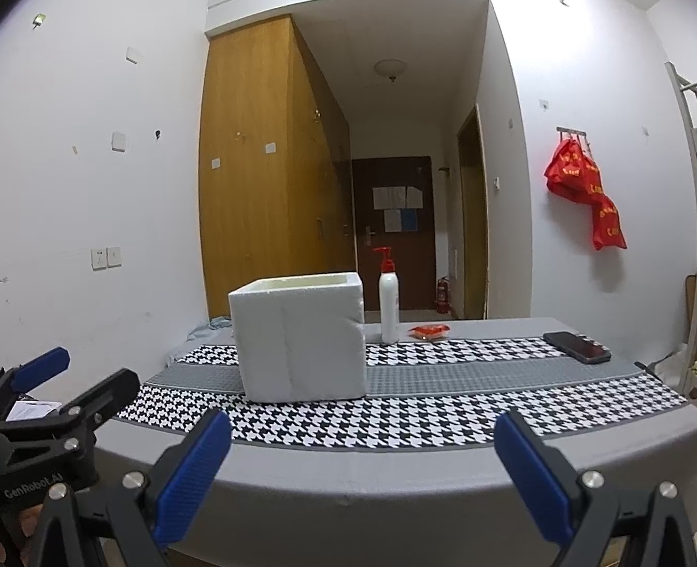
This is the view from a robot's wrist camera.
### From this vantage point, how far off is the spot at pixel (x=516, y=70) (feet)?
4.2 feet

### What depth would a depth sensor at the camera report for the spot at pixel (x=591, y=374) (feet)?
1.3 feet

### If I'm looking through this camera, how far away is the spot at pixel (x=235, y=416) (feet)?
1.3 feet

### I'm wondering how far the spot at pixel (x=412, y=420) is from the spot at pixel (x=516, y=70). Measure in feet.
6.1 feet

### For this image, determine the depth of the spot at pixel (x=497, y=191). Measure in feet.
6.2 feet

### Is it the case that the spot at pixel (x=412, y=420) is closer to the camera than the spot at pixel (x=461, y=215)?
yes

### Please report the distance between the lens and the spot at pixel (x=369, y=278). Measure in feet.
13.9 feet

